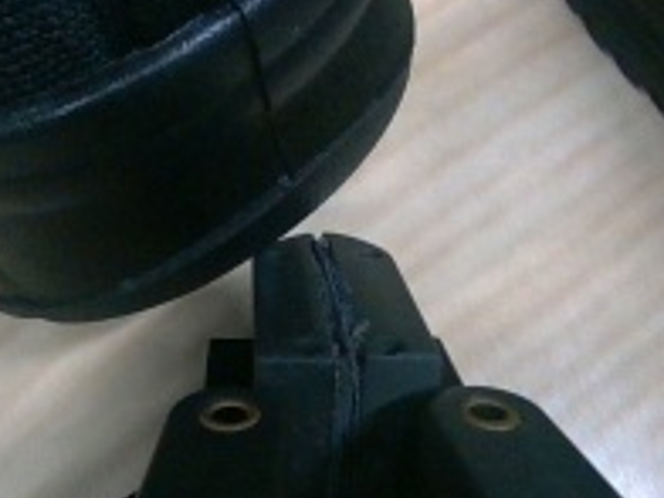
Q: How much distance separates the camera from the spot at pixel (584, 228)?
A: ~12.8 cm.
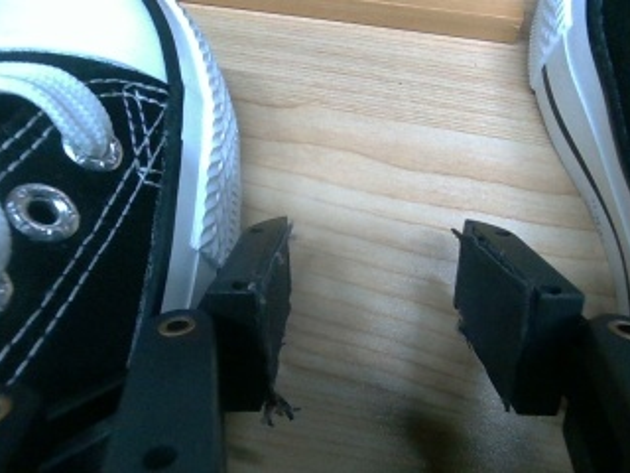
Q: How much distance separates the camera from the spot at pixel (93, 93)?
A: ~8.2 cm.
